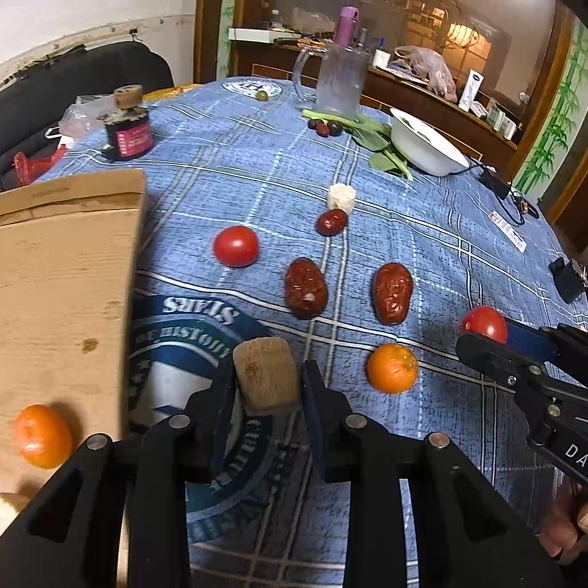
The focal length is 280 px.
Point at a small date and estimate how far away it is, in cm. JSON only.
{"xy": [331, 222], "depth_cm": 22.4}
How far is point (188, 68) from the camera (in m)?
1.093
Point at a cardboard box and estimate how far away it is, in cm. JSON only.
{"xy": [32, 290], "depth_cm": 15.6}
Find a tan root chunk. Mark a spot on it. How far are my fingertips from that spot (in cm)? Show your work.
Where the fingertips would meet: pixel (266, 369), depth ≈ 13.1 cm
Tan root chunk: pixel (266, 374), depth ≈ 10.5 cm
Forward = object depth - fingertip depth = 10.5 - 13.1 = -2.6 cm
Right of the fingertips ≈ 0.0 cm
Down from the fingertips ≈ -0.4 cm
Total distance = sqrt(forward^2 + right^2 + down^2) = sqrt((-2.6)^2 + 0.0^2 + (-0.4)^2) = 2.6 cm
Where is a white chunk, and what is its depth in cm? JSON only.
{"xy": [342, 196], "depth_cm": 24.4}
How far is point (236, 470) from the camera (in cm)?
12.6
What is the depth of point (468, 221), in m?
0.290
